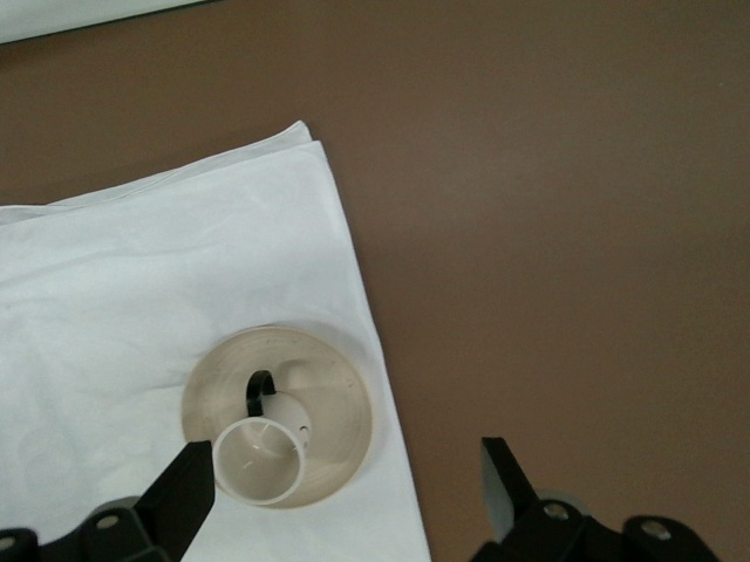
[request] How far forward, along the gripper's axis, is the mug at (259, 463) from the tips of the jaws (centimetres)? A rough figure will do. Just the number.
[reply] 37
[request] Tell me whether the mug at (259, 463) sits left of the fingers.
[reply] Yep.
